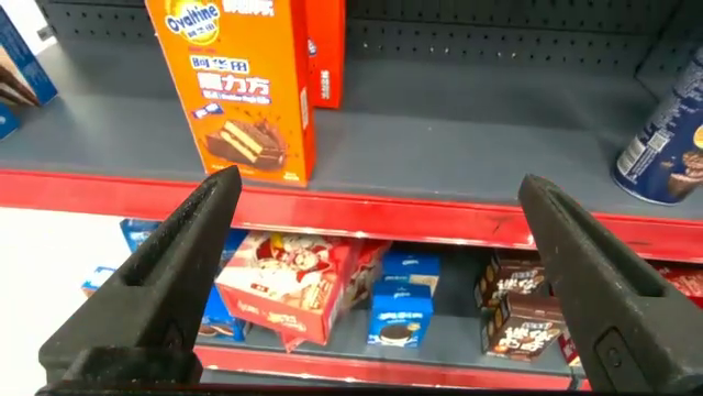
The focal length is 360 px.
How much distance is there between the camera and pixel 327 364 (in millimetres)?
638

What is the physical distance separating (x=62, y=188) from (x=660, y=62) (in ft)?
2.581

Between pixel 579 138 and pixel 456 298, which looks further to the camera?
pixel 456 298

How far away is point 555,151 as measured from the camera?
394 mm

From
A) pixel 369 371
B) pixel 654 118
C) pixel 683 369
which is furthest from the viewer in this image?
pixel 369 371

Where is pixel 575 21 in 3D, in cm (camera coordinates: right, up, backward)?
(30.8, 25.1, -48.7)

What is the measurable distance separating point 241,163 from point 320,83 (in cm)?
14.9

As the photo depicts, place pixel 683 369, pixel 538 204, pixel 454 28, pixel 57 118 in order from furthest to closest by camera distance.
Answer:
pixel 454 28, pixel 57 118, pixel 538 204, pixel 683 369

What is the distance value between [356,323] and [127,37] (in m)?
0.610

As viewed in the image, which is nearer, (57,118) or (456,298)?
(57,118)

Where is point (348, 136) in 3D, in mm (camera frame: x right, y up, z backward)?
(-2, 74, -394)

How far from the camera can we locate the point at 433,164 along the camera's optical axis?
365 mm

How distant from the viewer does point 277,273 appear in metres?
0.484

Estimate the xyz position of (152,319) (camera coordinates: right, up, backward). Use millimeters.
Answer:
(-39, -22, -70)

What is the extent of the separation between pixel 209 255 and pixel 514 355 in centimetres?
68.0

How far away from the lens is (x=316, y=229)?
343 mm

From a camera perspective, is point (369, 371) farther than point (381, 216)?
Yes

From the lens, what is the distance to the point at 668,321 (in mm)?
71

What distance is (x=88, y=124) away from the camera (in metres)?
0.397

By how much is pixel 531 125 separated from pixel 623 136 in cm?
10.8

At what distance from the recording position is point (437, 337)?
2.187 feet

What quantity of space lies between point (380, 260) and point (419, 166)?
31.5 centimetres

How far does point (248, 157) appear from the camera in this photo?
31.3cm
